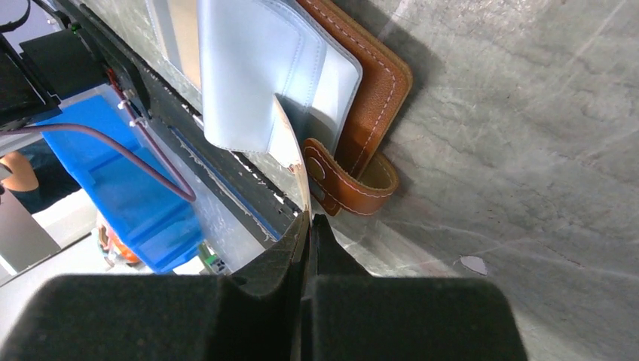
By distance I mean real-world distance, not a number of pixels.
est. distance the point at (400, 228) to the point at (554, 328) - 2.4 inches
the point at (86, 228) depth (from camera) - 112.5 inches
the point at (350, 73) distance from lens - 3.8 inches
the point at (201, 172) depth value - 13.3 inches
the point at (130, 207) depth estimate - 20.0 inches
